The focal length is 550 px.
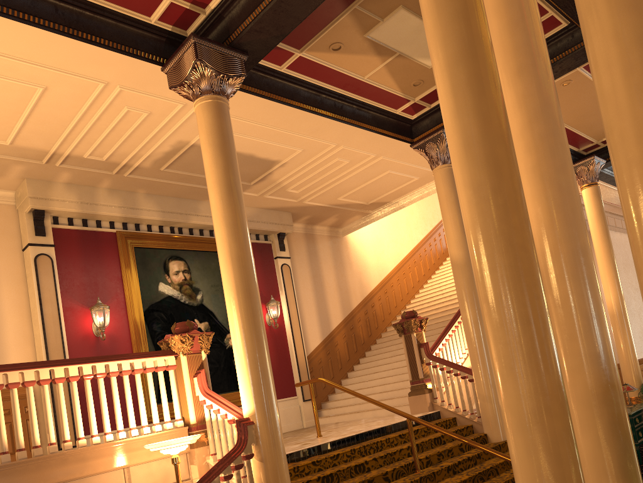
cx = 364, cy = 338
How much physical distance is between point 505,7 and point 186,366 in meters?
4.64

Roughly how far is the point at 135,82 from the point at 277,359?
6.29 metres

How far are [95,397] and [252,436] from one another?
16.2 ft

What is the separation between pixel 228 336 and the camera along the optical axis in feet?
35.9

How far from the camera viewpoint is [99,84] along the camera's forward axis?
6.55 m

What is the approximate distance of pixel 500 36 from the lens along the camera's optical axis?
3.67 meters

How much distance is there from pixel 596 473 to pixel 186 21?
18.9ft

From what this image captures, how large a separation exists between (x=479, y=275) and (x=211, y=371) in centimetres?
843

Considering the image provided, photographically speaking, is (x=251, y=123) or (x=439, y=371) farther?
(x=439, y=371)

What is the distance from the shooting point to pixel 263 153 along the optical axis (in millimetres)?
9159

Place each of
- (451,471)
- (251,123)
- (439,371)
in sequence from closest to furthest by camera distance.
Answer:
(451,471) < (251,123) < (439,371)

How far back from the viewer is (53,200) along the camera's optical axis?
869 cm

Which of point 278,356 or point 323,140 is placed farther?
point 278,356

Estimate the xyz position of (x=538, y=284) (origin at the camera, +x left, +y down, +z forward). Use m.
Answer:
(-0.91, -0.29, 2.88)

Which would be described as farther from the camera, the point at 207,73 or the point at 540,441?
the point at 207,73

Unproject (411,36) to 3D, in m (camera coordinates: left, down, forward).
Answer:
(-0.52, -3.65, 6.60)

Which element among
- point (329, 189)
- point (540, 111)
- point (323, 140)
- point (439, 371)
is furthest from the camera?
point (329, 189)

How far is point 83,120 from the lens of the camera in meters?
7.23

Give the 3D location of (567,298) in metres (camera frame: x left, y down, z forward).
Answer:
(-1.28, -0.26, 3.47)

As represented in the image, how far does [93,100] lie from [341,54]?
3145mm

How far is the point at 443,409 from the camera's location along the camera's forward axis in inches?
359

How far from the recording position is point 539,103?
3.55 meters

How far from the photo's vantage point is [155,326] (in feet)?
32.4
